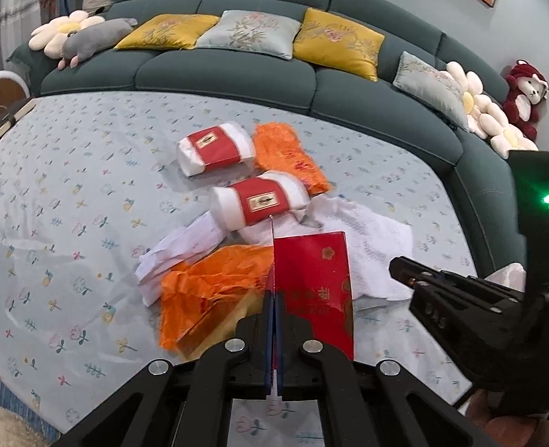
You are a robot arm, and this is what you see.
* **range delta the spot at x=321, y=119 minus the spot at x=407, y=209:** 48 centimeters.
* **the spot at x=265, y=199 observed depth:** 24 centimeters.
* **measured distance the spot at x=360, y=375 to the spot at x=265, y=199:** 19 centimeters.
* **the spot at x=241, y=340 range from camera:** 8 centimeters.
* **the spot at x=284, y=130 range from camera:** 35 centimeters.
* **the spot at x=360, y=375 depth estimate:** 7 centimeters.
